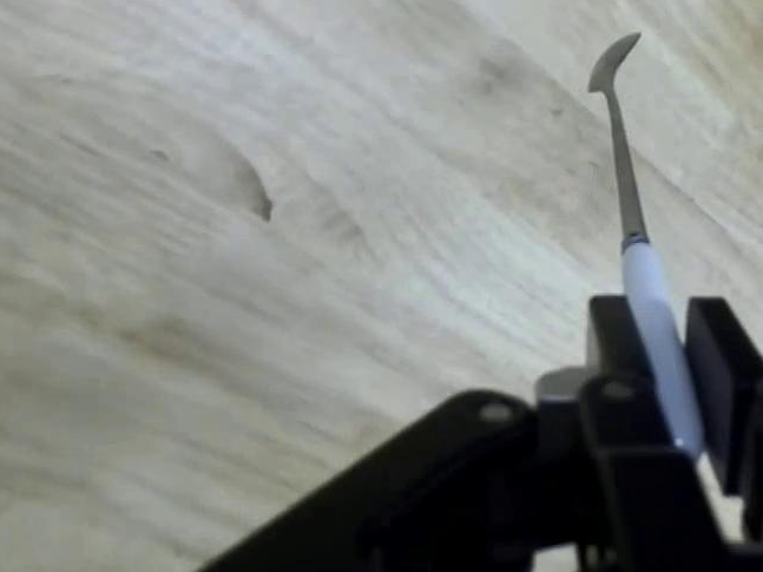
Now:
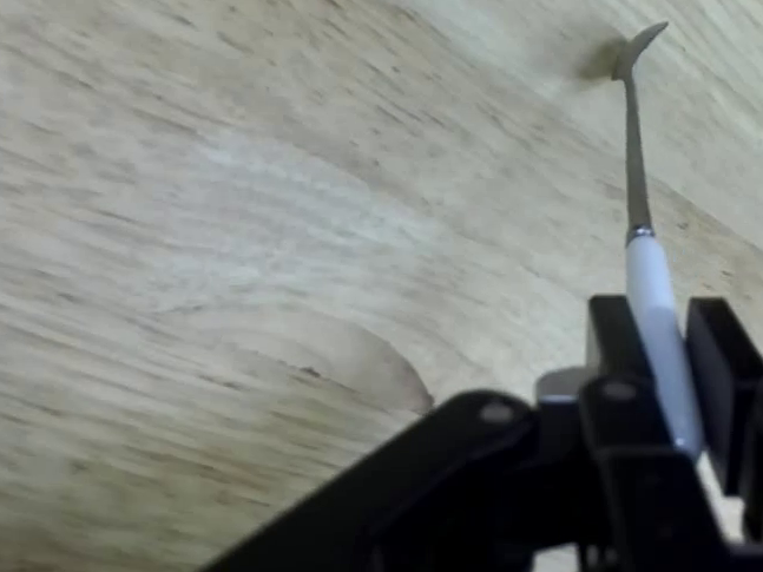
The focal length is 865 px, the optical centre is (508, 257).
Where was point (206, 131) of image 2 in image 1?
out of view
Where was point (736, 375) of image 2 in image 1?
on the gripper
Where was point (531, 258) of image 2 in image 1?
[391, 107]
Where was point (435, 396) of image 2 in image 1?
[275, 202]
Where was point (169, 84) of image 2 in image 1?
out of view
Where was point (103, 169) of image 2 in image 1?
out of view
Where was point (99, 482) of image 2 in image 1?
out of view
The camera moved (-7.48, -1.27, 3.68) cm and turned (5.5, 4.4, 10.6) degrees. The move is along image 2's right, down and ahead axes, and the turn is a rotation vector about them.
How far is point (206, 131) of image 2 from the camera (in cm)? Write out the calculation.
Same point in image 1: out of view, so can't triangulate
Depth ≈ 19.9 cm
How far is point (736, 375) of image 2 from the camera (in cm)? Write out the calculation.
Same point in image 1: it moves with the camera, so can't triangulate
Depth ≈ 13.7 cm
